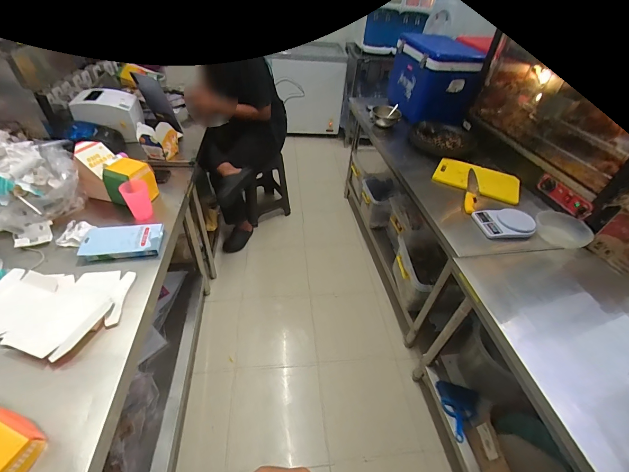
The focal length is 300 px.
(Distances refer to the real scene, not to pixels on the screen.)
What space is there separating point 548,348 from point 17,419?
3.741 ft

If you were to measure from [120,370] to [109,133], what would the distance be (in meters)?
1.018

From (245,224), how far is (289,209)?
388mm

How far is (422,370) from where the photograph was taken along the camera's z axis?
1.351 metres

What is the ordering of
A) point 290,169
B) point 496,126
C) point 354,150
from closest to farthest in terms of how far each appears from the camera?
1. point 496,126
2. point 354,150
3. point 290,169

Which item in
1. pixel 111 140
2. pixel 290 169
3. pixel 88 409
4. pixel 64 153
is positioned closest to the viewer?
pixel 88 409

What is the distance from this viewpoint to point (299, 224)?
218.8 cm

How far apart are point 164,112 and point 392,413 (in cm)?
169.1

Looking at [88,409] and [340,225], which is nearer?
[88,409]

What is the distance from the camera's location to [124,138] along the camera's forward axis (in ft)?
4.175

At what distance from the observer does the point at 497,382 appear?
112.7 centimetres

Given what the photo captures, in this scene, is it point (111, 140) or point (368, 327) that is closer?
point (111, 140)

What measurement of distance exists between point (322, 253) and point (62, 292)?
56.21 inches

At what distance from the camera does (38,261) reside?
82.9 cm

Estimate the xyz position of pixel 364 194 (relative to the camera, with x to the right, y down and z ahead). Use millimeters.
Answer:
(310, -260, 1867)

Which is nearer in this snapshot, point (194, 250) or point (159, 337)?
point (159, 337)

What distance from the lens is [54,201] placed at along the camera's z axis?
92.3 centimetres

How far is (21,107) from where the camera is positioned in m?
1.021

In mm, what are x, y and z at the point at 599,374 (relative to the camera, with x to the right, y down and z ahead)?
(692, 337, 724)

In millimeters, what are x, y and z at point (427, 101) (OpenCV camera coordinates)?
(574, -682, 1514)

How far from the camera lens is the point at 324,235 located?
211.6 centimetres

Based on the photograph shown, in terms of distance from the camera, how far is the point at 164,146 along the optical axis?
1176 millimetres

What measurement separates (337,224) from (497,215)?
48.48 inches
